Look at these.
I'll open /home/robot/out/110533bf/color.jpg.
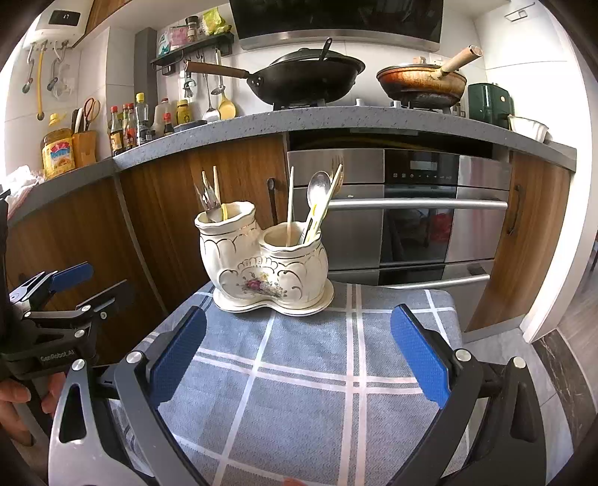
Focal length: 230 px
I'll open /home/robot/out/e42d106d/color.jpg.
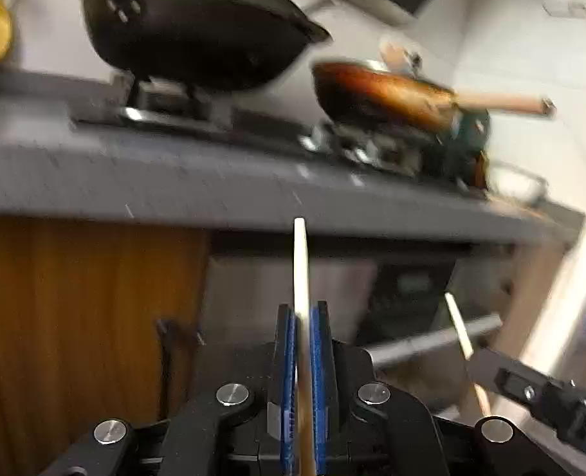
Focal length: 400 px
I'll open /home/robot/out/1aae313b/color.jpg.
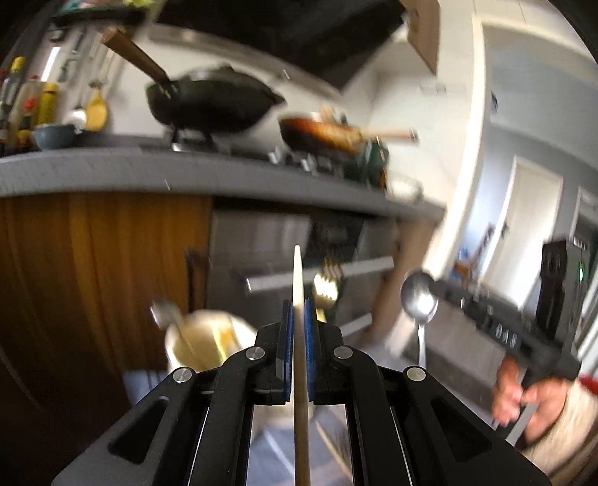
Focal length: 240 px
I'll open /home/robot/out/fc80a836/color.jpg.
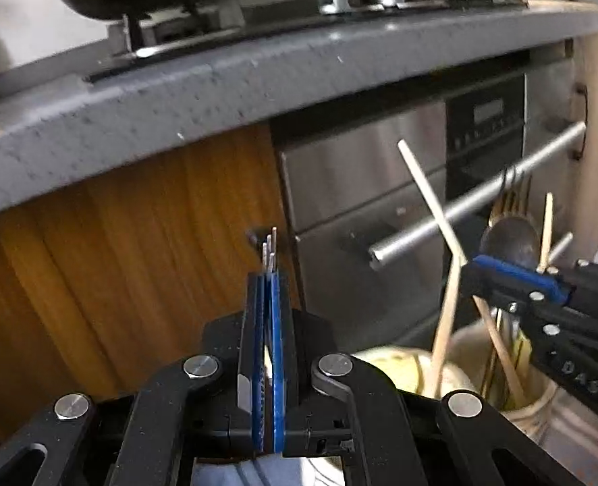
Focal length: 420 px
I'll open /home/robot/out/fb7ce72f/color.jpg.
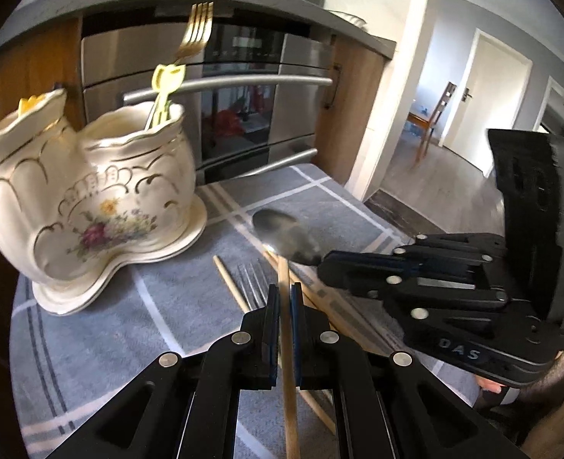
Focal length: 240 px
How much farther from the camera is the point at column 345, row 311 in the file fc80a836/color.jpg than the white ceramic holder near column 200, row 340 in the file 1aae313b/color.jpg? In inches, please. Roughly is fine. 10 inches.
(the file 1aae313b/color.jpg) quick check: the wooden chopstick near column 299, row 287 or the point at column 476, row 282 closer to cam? The wooden chopstick near column 299, row 287.
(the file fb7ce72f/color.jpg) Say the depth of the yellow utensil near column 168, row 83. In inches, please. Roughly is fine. 5 inches.
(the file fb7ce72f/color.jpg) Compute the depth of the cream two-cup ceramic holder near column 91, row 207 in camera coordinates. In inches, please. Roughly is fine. 4 inches.
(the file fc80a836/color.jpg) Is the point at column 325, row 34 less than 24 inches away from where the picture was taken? Yep.
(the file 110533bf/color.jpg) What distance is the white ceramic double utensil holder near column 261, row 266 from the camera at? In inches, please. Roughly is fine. 11 inches.
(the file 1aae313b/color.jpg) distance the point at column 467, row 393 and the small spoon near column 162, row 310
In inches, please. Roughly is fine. 59 inches.
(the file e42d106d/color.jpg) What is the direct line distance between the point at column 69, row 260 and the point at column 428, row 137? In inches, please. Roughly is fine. 25 inches.
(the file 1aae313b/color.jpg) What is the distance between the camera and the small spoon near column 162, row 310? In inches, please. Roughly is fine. 7 inches.
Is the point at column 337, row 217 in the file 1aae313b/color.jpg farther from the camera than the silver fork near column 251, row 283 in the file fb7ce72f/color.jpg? Yep.
